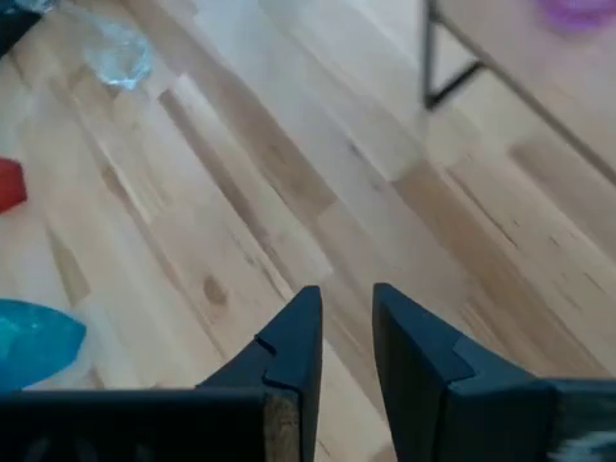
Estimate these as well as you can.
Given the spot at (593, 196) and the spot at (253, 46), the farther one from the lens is the spot at (253, 46).
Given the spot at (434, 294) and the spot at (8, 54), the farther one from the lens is the spot at (8, 54).
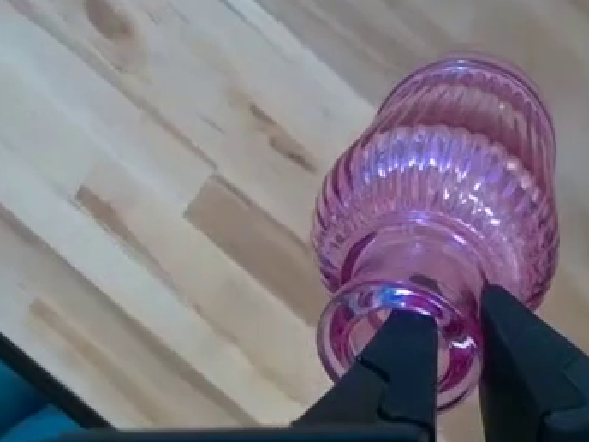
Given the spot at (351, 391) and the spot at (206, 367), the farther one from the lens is the spot at (206, 367).
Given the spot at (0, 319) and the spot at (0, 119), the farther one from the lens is the spot at (0, 319).
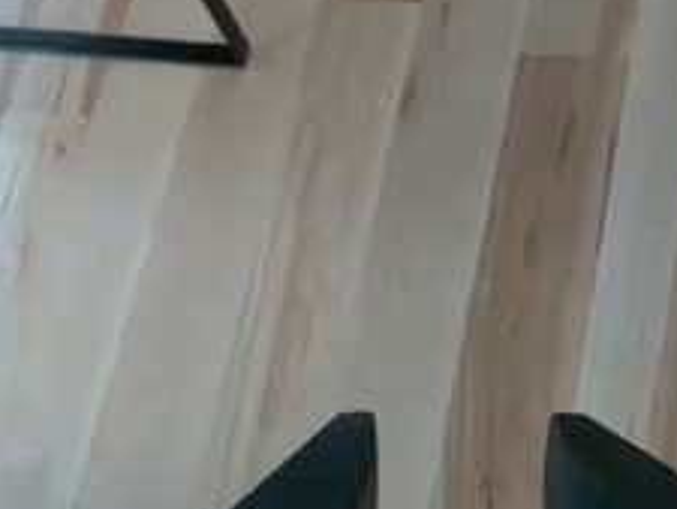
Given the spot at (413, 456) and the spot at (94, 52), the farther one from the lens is the spot at (94, 52).
